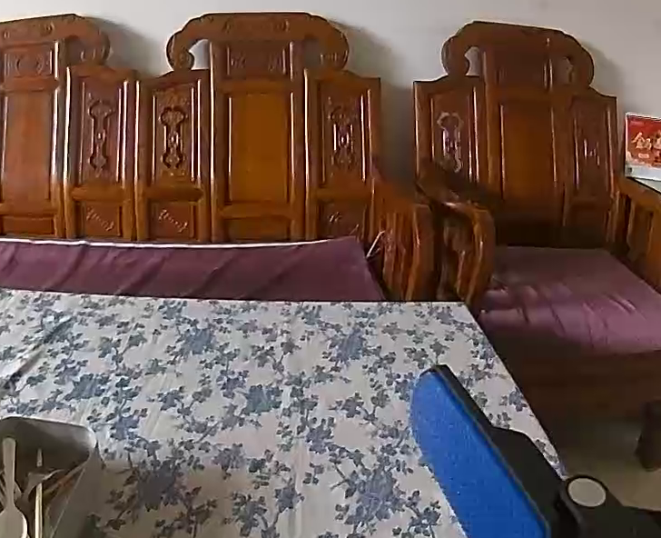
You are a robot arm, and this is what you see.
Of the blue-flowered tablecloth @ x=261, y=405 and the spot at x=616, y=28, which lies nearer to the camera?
the blue-flowered tablecloth @ x=261, y=405
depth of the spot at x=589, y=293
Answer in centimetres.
approximately 127.0 cm
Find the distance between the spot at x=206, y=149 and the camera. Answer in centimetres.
approximately 153.3 cm
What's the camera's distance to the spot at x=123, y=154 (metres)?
approximately 1.514 m
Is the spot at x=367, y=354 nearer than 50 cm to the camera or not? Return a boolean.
false
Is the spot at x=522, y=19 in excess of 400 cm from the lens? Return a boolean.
false
